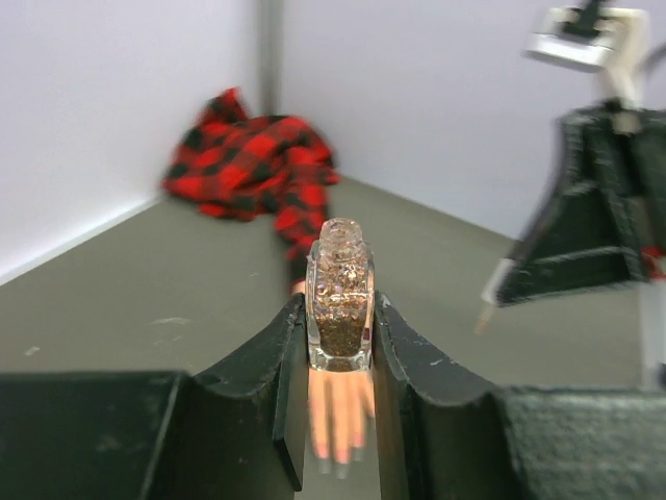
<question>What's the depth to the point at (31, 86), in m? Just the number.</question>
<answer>0.459</answer>
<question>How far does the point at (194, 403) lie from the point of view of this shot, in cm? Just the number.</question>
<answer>4.2</answer>
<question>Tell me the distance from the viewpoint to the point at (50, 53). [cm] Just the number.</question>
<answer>46.2</answer>
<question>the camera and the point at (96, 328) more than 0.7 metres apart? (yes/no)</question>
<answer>no</answer>
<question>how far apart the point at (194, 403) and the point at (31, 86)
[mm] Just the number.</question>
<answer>572</answer>
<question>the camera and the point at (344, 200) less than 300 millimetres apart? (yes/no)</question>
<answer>no</answer>
